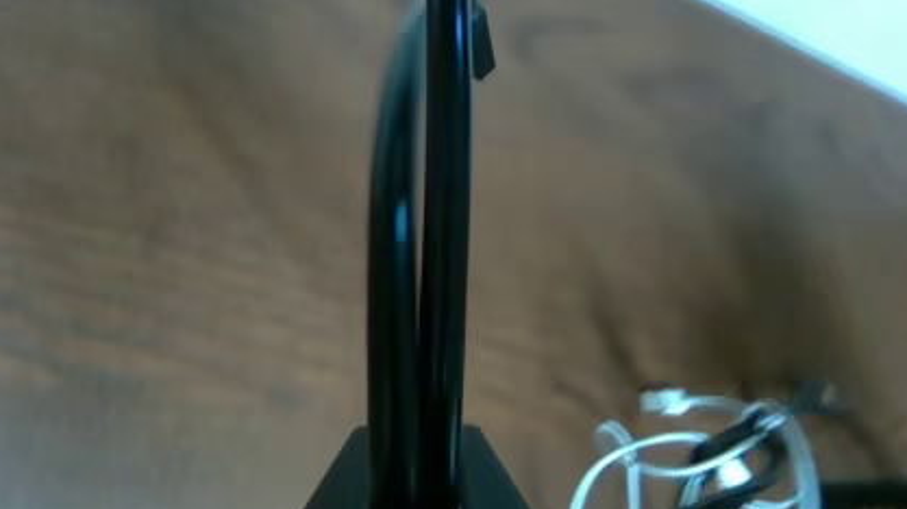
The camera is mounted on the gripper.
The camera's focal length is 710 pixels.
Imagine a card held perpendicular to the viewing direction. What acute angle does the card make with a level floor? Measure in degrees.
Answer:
33
